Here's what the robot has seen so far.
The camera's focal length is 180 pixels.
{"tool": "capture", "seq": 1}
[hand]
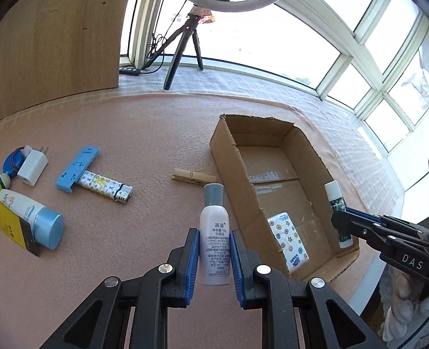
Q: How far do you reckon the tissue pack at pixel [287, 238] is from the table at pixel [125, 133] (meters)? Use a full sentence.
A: The distance of the tissue pack at pixel [287, 238] from the table at pixel [125, 133] is about 0.284m.
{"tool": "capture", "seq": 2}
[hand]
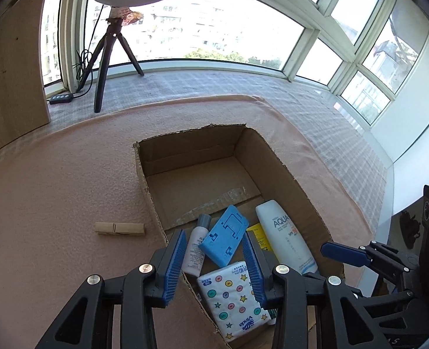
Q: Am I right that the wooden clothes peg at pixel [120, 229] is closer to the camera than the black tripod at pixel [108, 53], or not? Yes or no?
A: Yes
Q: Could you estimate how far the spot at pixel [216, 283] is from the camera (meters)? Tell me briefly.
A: The camera depth at the spot at pixel [216, 283] is 0.145m.
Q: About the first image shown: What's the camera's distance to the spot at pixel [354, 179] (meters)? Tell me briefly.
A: The camera depth at the spot at pixel [354, 179] is 0.459m.
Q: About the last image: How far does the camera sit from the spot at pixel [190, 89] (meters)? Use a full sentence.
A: The range from the camera to the spot at pixel [190, 89] is 0.416m.
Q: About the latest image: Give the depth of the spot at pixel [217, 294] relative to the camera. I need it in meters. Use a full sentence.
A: In camera coordinates, the spot at pixel [217, 294] has a depth of 0.139m.
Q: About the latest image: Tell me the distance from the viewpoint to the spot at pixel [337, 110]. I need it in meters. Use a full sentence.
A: Along the camera's viewing axis, the spot at pixel [337, 110] is 0.837m out.
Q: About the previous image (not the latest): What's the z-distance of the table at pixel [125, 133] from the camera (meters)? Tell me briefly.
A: The table at pixel [125, 133] sits 0.265m from the camera.
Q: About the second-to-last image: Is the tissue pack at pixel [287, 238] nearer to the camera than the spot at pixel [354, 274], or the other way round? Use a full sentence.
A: Looking at the spot at pixel [354, 274] and the tissue pack at pixel [287, 238], what sits nearer the lens is the tissue pack at pixel [287, 238].
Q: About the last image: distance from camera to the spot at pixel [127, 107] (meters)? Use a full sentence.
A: The spot at pixel [127, 107] has a depth from the camera of 0.315m.
